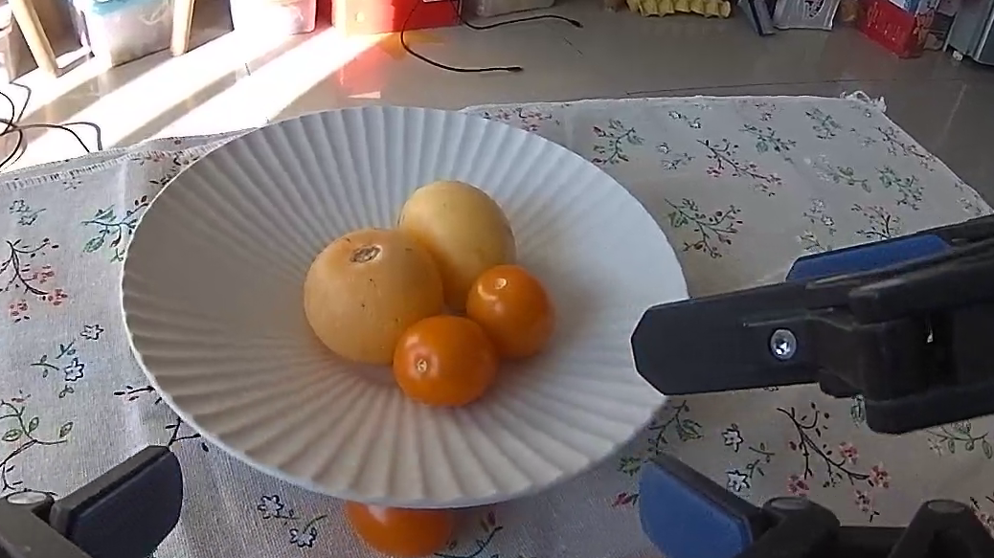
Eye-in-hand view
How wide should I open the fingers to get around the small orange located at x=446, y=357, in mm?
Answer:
About 36 millimeters.
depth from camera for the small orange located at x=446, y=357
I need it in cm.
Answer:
Its depth is about 23.1 centimeters.
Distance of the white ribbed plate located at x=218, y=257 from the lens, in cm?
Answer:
Roughly 27.6 centimeters.
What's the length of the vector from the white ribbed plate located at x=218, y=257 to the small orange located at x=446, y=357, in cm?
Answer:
The distance is about 10.5 centimeters.
